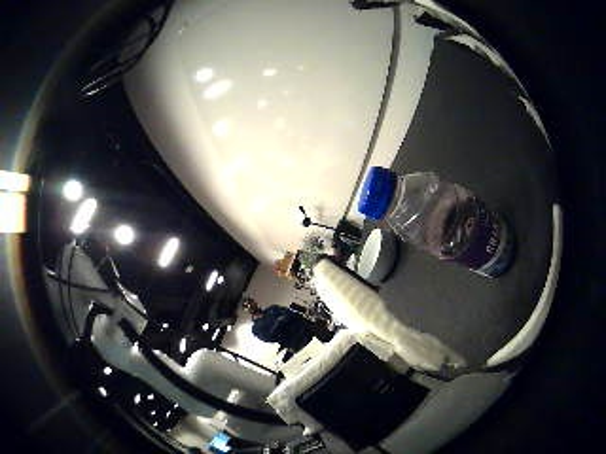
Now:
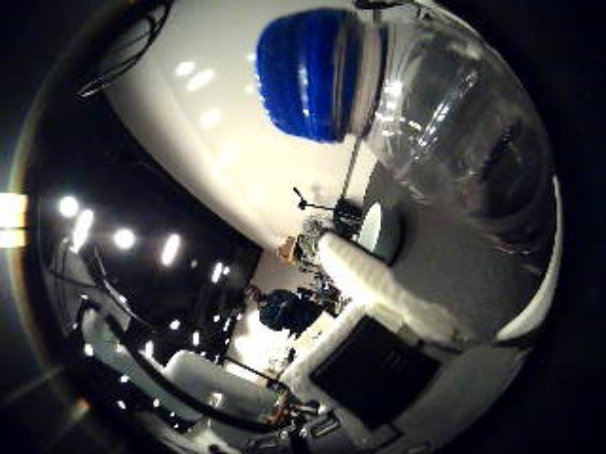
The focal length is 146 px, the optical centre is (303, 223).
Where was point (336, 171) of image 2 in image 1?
[340, 193]
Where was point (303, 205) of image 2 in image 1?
[307, 223]
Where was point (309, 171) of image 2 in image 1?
[314, 189]
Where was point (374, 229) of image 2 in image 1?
[374, 250]
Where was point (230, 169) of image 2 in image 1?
[238, 181]
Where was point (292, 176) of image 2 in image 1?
[296, 193]
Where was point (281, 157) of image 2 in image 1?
[290, 177]
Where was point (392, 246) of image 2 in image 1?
[390, 262]
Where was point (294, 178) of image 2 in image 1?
[297, 195]
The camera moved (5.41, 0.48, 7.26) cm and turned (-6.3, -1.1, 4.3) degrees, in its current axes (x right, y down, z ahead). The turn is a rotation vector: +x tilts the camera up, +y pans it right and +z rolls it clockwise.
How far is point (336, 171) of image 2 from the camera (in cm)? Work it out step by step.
In image 1: (340, 193)
Lens distortion: small
Without the rotation = (340, 193) rotated by (6.3, 1.1, -4.3) degrees = (341, 173)
Shift in x = 341 - 336 = 5 px, too small to triangulate
Depth by eye ~ 103.7 cm
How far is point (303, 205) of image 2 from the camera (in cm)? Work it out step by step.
In image 1: (307, 223)
Lens distortion: small
Without the rotation = (307, 223) rotated by (6.3, 1.1, -4.3) degrees = (309, 206)
Shift in x = 309 - 303 = 6 px, too small to triangulate
Depth by eye ~ 138.4 cm
